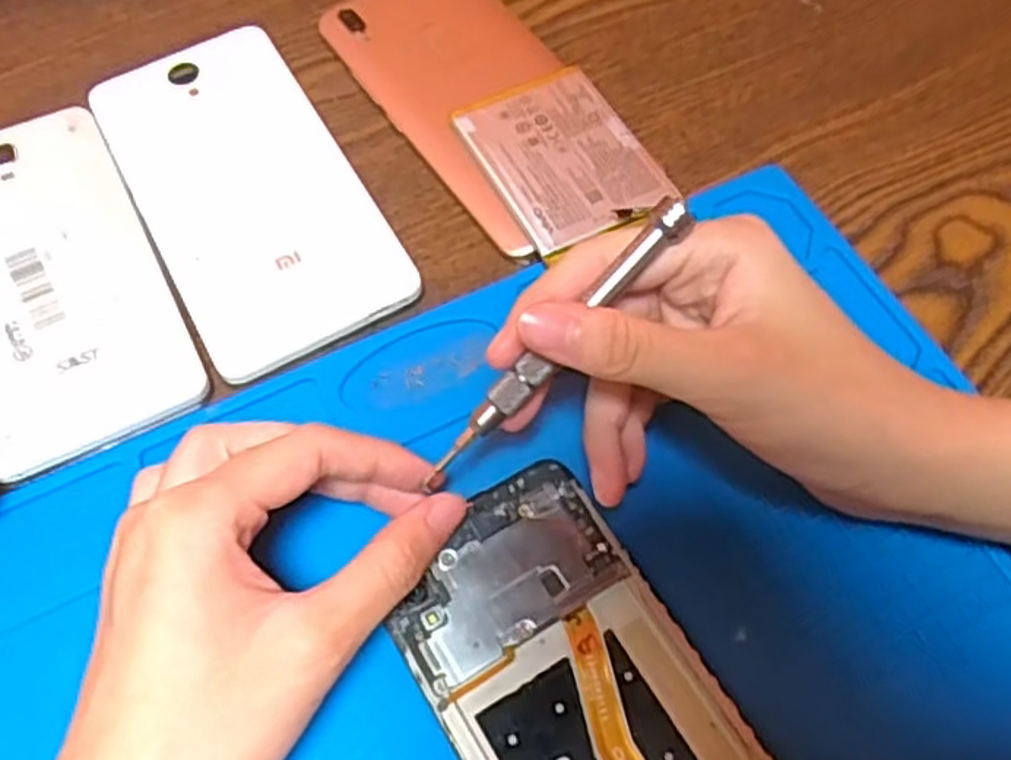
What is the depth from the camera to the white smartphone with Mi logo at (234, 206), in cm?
32.7
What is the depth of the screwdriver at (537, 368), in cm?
24.4
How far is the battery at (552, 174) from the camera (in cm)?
33.1
